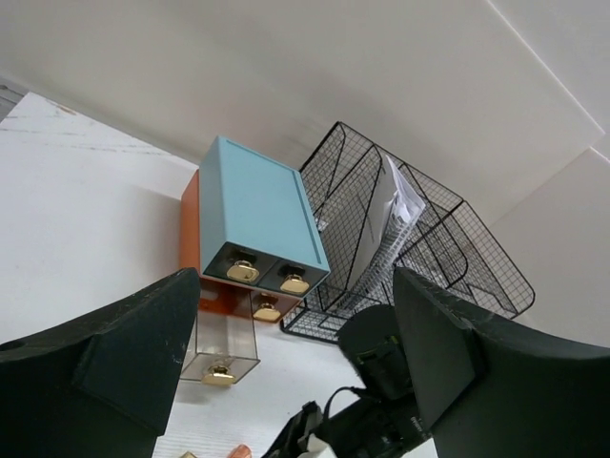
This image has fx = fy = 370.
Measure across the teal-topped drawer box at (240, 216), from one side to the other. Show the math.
Actual size ≈ 17.0 cm
Edges: (199, 216), (312, 216)
Apparent size = 312 − 199 = 113 px
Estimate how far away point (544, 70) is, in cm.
75.4
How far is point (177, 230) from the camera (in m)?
0.605
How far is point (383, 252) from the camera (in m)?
0.604
